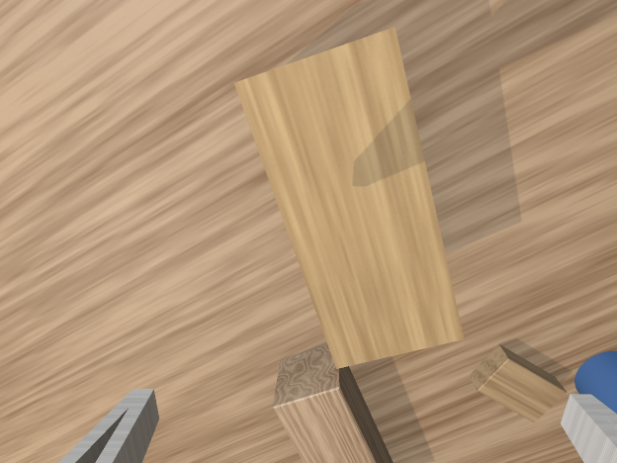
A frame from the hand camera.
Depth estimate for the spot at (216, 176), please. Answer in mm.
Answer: About 225 mm.
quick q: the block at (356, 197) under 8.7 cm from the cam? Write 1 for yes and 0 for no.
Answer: 0
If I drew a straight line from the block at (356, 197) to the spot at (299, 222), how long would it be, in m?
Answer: About 0.024 m.
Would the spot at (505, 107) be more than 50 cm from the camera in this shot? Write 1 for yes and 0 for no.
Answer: 0
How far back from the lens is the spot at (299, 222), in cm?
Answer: About 15.3 cm.
